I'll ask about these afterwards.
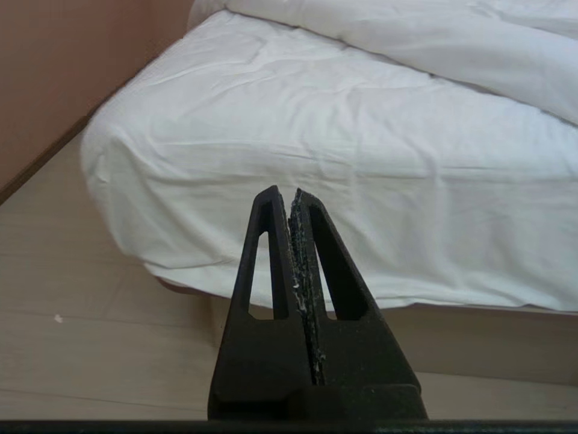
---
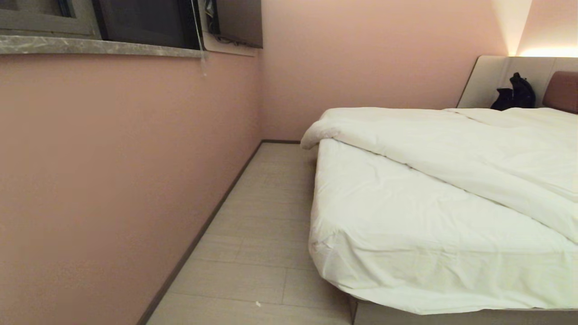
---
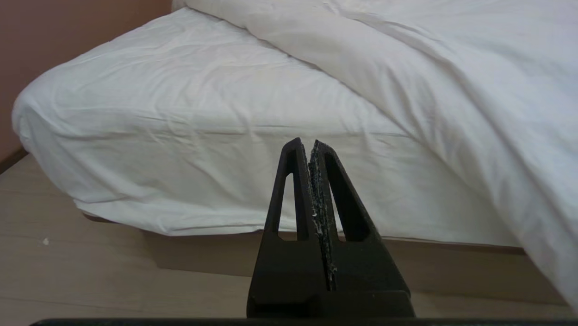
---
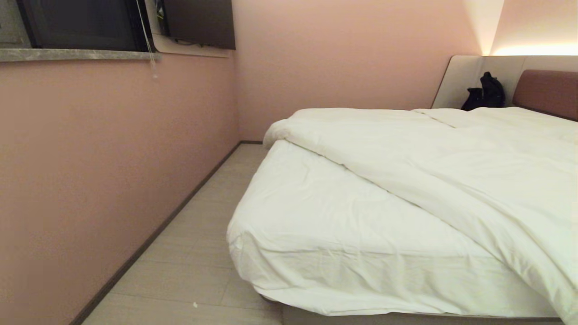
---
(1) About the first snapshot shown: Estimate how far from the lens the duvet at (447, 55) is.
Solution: Approx. 633 mm
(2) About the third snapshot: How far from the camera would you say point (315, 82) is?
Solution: Approx. 529 mm
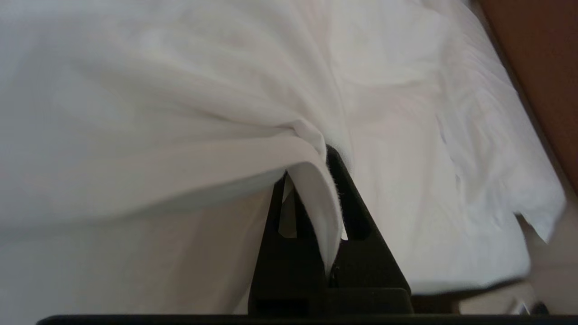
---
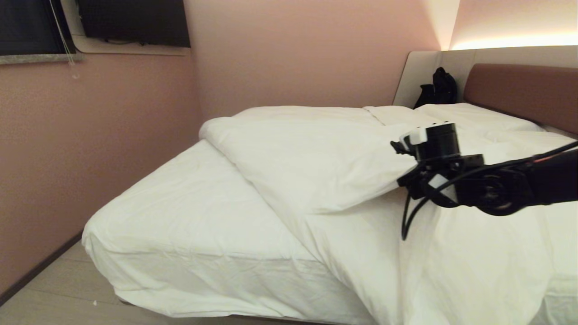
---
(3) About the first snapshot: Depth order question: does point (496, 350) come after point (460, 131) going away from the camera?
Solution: Yes
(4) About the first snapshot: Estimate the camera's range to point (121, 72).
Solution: Approx. 2102 mm
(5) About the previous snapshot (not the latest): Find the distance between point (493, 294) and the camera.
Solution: Approx. 752 mm
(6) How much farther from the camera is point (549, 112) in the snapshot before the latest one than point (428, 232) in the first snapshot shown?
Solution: 343 mm
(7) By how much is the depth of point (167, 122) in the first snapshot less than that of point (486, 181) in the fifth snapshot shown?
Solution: 126 mm
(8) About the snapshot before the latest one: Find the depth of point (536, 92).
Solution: Approx. 914 mm
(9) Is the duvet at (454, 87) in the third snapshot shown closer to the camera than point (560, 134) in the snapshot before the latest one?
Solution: Yes
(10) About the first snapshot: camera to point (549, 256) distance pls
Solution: Approx. 545 mm
